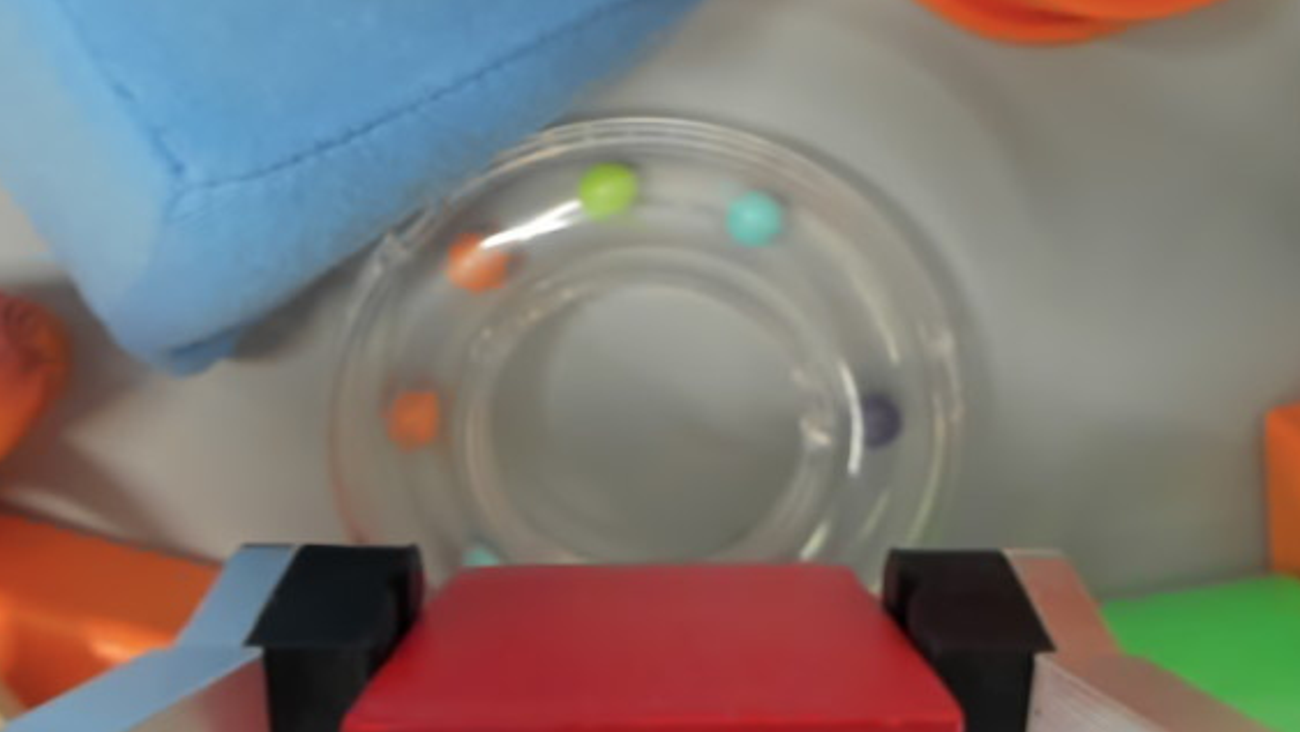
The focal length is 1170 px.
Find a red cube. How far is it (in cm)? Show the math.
Position in the image: (553, 696)
Edge pixels: (365, 695), (947, 695)
Apparent size = 947 - 365 = 582 px
Actual size ~ 4.6 cm
Distance from the camera = focal length * actual size / apparent size = 1170 * 4.6 / 582 = 9.2 cm
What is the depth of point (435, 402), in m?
0.162
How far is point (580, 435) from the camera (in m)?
0.165
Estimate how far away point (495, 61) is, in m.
0.119
